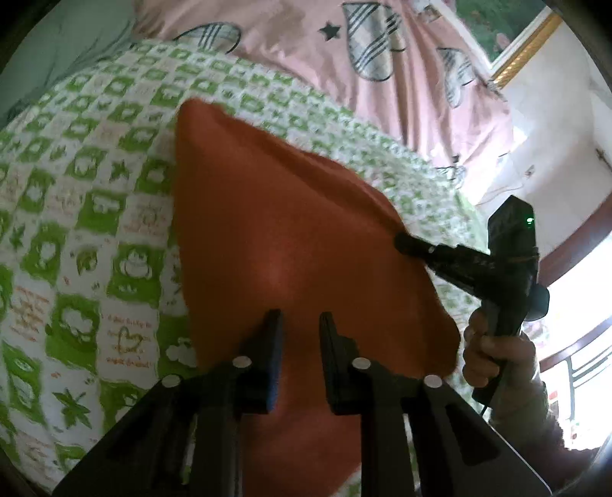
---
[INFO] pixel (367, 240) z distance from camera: 216 millimeters.
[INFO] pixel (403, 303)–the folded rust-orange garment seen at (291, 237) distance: 125 millimeters.
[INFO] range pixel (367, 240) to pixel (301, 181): 82 millimeters.
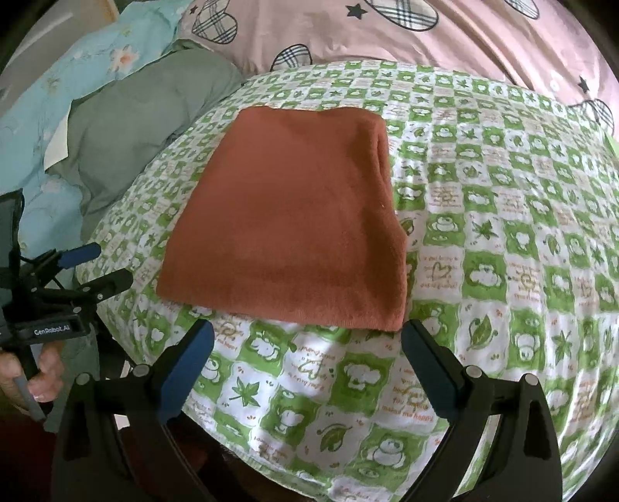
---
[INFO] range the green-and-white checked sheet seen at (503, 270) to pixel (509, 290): 19 millimeters.
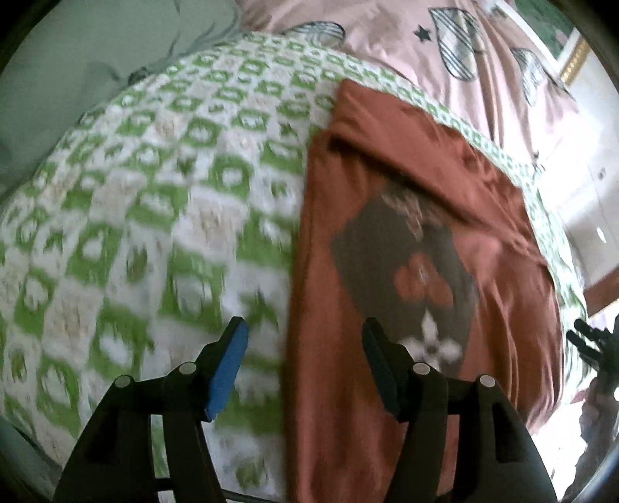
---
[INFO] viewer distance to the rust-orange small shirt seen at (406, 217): 208 millimeters.
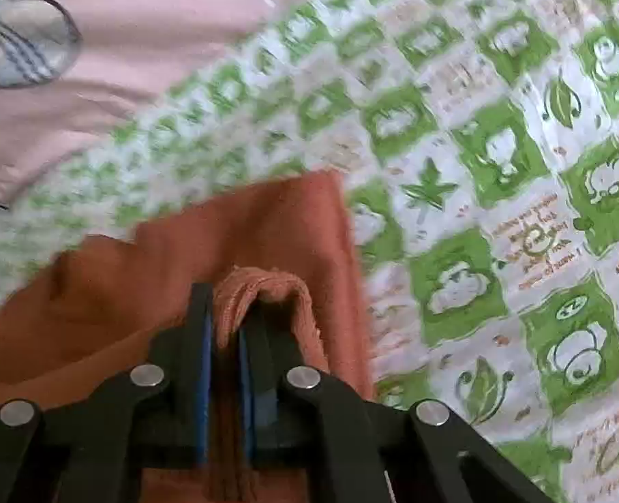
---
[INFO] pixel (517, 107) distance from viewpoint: 179 millimeters.
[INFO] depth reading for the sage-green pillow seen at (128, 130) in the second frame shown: 370 millimeters.
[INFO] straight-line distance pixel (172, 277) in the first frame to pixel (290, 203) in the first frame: 106 millimeters.
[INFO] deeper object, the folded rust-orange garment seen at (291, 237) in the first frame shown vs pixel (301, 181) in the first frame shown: Pixel (301, 181) in the first frame shown.
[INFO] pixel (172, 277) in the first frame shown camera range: 149 millimeters.
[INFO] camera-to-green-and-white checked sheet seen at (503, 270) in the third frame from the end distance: 141 millimeters.
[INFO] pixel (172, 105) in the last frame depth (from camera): 359 millimeters.
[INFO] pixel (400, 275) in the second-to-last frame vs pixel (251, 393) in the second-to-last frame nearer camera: Pixel (251, 393) in the second-to-last frame.
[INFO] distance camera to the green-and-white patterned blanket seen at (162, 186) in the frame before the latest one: 150 millimeters.
